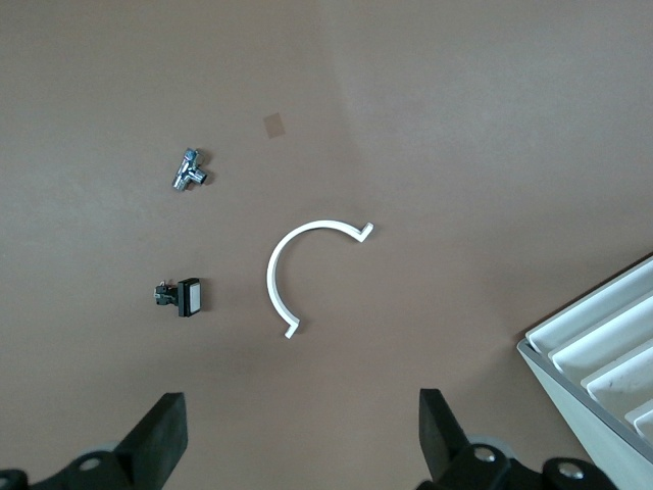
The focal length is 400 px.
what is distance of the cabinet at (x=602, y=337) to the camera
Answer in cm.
About 47.8 cm from the camera.
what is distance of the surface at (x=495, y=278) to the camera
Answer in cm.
About 55.7 cm from the camera.
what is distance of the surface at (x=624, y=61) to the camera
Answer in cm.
About 51.5 cm from the camera.
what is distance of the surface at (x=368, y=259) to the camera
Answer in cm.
About 55.9 cm from the camera.
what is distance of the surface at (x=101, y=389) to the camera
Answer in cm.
About 59.6 cm from the camera.
